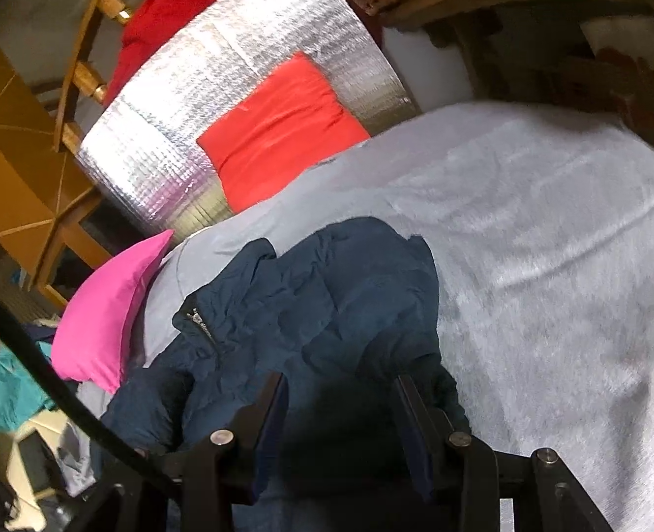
Query: Give me the range from the camera to the spot at <410, 271>.
A: 12 centimetres
B: 22 centimetres
Result: B
Query: how far away is the silver foil sheet near <232, 78> from the pale grey blanket near <577, 274>
A: 24 centimetres
B: 47 centimetres
C: 12 centimetres
D: 93 centimetres
Result: D
Query: Tell me the distance from the camera to the pale grey blanket near <577, 274>.
A: 10 centimetres
B: 18 centimetres
Result: B
Query: The spot at <519, 349> or the silver foil sheet near <232, 78>: which one is farther away from the camera?
A: the silver foil sheet near <232, 78>
B: the spot at <519, 349>
Result: A
Query: Is the spot at <301, 93> located more distant from the camera compared to the spot at <399, 309>?
A: No
B: Yes
Result: B
Query: For this image, determine the depth of the spot at <168, 134>.
A: 121 centimetres
B: 81 centimetres
C: 180 centimetres
Result: B
Query: Where along the depth axis is the spot at <455, 173>, counting from the camera?
A: 75 centimetres
B: 35 centimetres
Result: B
